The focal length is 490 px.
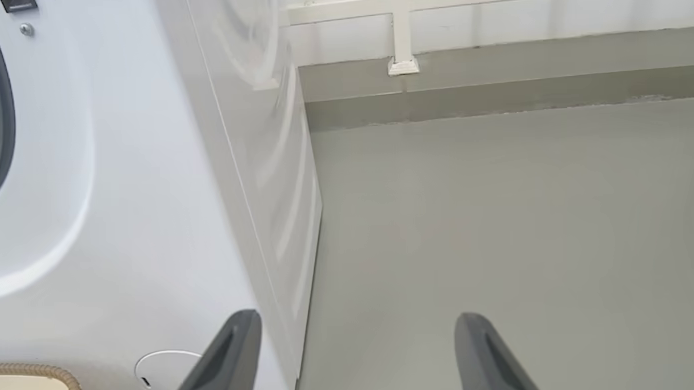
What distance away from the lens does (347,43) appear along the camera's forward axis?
3.645ft

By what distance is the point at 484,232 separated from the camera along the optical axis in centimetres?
73.1

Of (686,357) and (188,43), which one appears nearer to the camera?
(188,43)

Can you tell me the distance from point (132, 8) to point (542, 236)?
0.604 m

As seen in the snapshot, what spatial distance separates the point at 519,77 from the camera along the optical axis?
1.010 metres

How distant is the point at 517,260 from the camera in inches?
26.32

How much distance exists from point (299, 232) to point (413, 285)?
17.4cm

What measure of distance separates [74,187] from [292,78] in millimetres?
341

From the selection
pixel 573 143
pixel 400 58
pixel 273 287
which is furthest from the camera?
pixel 400 58

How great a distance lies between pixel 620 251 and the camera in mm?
653

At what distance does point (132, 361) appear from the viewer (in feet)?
1.539

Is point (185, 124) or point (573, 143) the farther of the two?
point (573, 143)

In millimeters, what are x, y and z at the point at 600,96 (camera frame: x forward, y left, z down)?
(998, -507, -195)

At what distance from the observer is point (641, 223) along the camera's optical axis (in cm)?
69.6

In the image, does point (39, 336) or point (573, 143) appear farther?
point (573, 143)

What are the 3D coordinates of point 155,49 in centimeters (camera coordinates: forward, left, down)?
(30.4, 11.6, -8.8)

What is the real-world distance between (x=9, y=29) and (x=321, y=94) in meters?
0.750

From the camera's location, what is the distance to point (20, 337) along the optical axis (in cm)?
45.6

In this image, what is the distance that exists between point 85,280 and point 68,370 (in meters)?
0.143

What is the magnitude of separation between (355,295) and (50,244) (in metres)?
0.373

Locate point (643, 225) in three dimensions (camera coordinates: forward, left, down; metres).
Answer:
(0.691, -0.422, 0.044)

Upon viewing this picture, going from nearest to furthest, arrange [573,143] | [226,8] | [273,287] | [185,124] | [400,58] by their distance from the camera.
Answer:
[185,124]
[226,8]
[273,287]
[573,143]
[400,58]

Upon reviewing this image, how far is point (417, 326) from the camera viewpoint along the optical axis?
593mm
